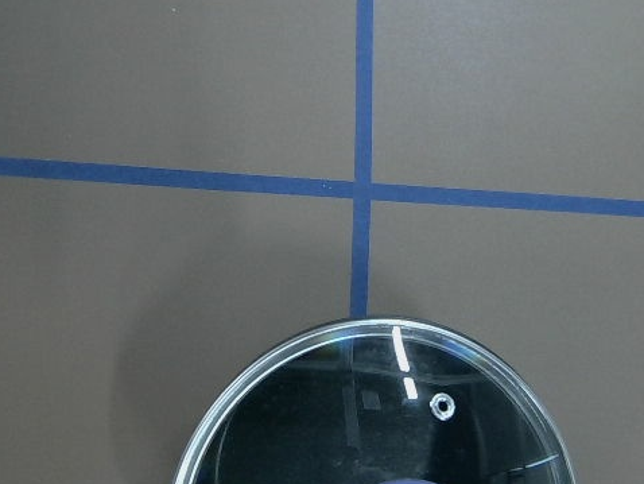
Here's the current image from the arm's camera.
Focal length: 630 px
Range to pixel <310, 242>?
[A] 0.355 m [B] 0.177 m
A
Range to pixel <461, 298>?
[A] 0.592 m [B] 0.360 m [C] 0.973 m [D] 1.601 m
B
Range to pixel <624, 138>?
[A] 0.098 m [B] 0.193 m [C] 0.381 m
C
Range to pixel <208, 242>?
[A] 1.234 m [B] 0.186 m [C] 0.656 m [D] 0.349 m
D
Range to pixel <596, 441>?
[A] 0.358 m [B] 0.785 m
A
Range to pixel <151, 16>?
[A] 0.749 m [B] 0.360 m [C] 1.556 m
B
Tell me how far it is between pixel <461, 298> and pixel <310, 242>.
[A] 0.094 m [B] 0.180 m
A
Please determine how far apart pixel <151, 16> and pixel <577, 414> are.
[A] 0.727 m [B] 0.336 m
B
